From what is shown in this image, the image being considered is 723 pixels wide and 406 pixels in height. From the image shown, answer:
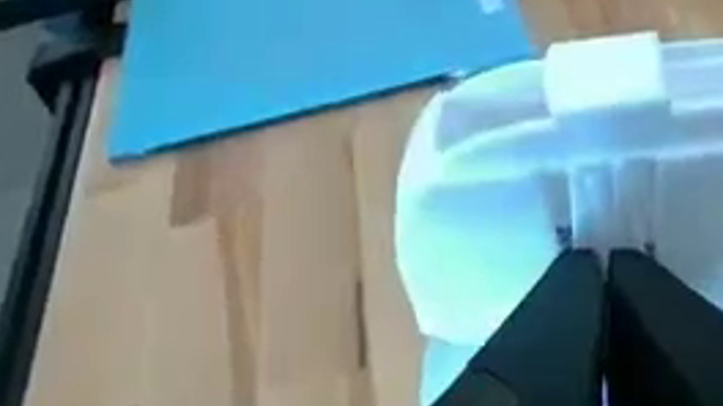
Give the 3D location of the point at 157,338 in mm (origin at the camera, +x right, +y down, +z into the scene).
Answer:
(-81, 55, 394)

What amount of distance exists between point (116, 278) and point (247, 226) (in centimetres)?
6.1

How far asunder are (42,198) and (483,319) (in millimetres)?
397

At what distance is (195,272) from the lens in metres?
0.41

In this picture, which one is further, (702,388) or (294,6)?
(294,6)

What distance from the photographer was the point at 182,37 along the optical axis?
1.763 ft

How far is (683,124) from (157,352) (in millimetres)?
317

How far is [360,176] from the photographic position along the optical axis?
42.3cm

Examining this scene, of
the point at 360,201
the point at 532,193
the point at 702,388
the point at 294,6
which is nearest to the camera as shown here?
the point at 702,388

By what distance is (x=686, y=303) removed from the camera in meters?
0.08

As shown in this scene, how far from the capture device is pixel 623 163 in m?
0.10

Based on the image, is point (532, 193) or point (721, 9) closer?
point (532, 193)

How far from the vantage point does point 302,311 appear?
1.246 feet

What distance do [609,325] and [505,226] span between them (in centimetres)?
2.8

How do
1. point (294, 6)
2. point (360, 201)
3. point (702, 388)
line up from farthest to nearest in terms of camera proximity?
point (294, 6) → point (360, 201) → point (702, 388)

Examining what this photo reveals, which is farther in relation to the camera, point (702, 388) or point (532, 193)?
point (532, 193)

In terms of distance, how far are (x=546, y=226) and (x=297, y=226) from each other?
307mm

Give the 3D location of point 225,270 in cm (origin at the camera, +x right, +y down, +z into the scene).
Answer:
(-5.6, 2.8, 40.8)

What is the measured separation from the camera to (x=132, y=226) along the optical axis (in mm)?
445

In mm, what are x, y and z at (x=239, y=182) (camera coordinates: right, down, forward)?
(-56, -11, 445)

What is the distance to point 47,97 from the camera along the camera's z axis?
0.56m

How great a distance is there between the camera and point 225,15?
542mm

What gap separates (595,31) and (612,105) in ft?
1.20
